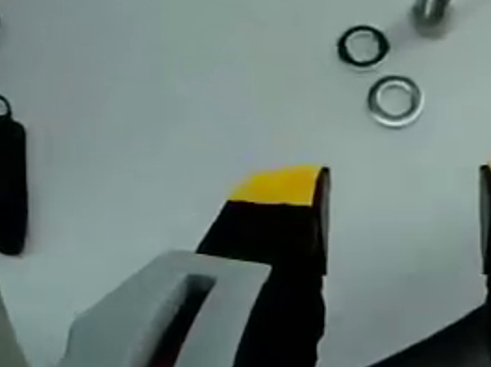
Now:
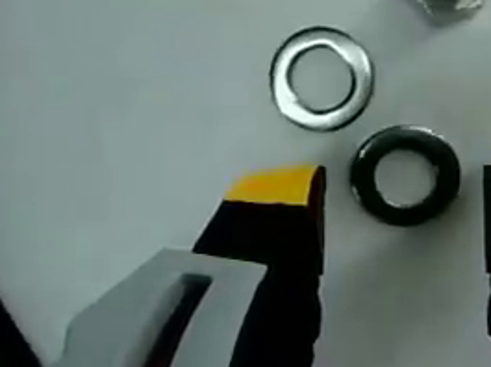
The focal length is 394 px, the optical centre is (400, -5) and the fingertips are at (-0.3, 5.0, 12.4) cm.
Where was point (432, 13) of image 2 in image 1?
[422, 29]
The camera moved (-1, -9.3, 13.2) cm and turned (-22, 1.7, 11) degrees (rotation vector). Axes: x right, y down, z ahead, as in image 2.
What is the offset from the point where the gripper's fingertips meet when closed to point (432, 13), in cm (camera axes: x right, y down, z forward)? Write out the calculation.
In image 1: (422, 29)
Lens distortion: small
Corrected for the turn = (422, 29) rotated by (22, -1.7, -11) degrees = (402, -129)
Parallax in y = -129 - 13 = -142 px
Pixels from centre = -129 - (-5) = -124 px
Depth = (focal length × move down - pixels from centre × move ahead) / parallax = (394 × (-9.3) - (-124) × 13.2) / (-142) = (-3664.2 - (-1636.8)) / (-142) = -2027.4 / (-142) = 14.3 cm
Right of the camera = (x - centre x) × depth / focal length = (432 - 400) × 14.3 / 394 = 1.2 cm
Down from the camera = (y - centre y) × depth / focal length = (13 - (-5)) × 14.3 / 394 = 0.7 cm
Offset = (right, down, depth) - fingertips = (1.2, 0.7, 14.3) - (-0.3, 5.0, 12.4) = (1.5, -4.3, 1.9) cm
Between the fingers? no
